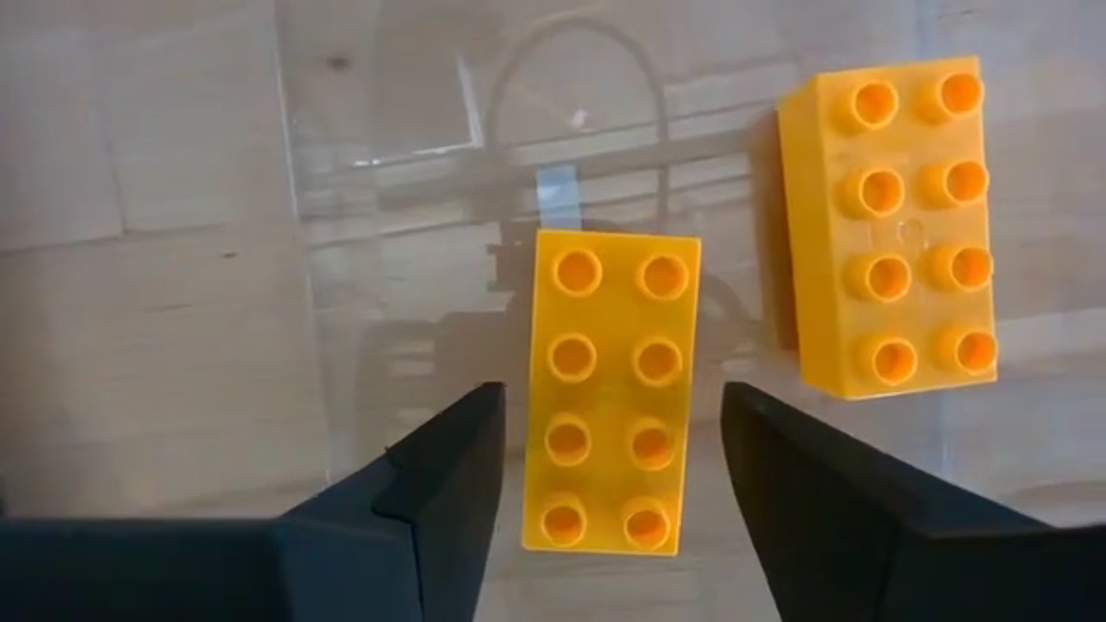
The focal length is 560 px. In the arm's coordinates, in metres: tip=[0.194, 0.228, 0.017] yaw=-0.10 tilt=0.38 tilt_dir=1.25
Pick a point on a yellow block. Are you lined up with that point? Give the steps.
Yellow block: pixel (609, 389)
Spot straight below the gripper: (609, 413)
Offset right in the image ≈ 0.000 m
Offset up in the image ≈ 0.005 m
Image right, in the arm's axes = (cos(yaw), sin(yaw)) = (cos(-0.10), sin(-0.10)) = (0.995, -0.100)
Image up, in the arm's axes = (-sin(yaw), cos(yaw)) = (0.100, 0.995)
Move = offset right × image right + offset up × image up = 0.000 × (0.995, -0.100) + 0.005 × (0.100, 0.995) = (0.001, 0.005) m
New position = tip + move = (0.194, 0.228) + (0.001, 0.005) = (0.195, 0.233) m
Length of the move = √(0.001² + 0.005²) = 0.005 m
Lined up (within 0.02 m)? 0.005 < 0.02, so yes
